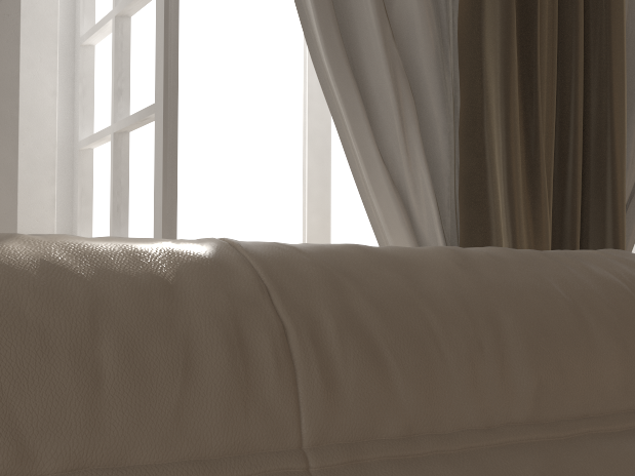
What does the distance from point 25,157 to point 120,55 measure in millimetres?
364

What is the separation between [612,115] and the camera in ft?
6.89

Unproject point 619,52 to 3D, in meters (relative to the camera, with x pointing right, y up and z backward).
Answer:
(0.72, 0.44, -2.13)

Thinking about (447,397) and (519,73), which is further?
(519,73)

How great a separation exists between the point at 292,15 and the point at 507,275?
185 cm

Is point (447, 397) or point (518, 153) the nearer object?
point (447, 397)

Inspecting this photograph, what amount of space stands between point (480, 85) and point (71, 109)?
111cm

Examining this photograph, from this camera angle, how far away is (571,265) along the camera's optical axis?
4.31 feet

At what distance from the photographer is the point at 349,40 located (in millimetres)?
1947

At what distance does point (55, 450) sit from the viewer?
813 mm

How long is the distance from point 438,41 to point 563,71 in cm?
34

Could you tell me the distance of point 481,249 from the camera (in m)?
1.33

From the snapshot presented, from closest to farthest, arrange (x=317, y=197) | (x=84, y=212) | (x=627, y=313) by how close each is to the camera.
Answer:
(x=627, y=313)
(x=84, y=212)
(x=317, y=197)

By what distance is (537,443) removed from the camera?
1.05m

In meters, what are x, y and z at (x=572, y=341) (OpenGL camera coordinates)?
(0.33, -0.13, -1.15)

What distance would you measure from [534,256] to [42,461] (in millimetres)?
772

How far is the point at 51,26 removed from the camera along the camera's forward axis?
2.32 metres

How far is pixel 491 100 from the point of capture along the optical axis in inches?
76.7

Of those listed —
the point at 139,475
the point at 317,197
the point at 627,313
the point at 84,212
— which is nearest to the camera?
the point at 139,475

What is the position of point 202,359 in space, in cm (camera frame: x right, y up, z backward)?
(-11, -12, -91)

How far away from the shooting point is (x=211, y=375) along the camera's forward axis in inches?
35.6

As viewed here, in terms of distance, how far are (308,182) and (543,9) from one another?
96cm

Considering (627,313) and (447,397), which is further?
(627,313)
